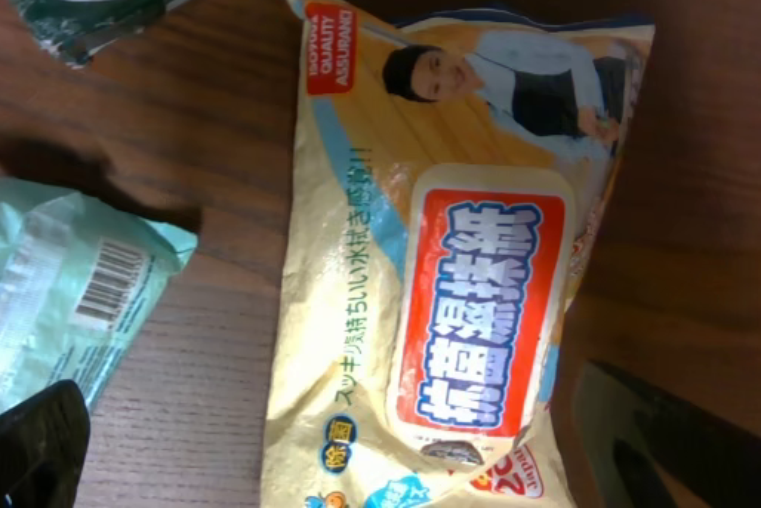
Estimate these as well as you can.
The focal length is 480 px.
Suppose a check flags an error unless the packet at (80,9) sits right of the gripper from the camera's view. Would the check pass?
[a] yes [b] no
[b]
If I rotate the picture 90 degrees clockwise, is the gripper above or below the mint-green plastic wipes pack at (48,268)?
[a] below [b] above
[a]
